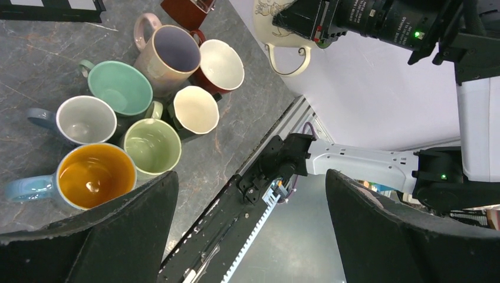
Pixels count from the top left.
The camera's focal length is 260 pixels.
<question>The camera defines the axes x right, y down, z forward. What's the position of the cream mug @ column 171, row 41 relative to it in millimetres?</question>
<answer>(-144, -175, 441)</answer>
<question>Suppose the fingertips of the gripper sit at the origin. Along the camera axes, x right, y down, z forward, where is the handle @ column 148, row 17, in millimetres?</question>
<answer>(-174, -226, 271)</answer>
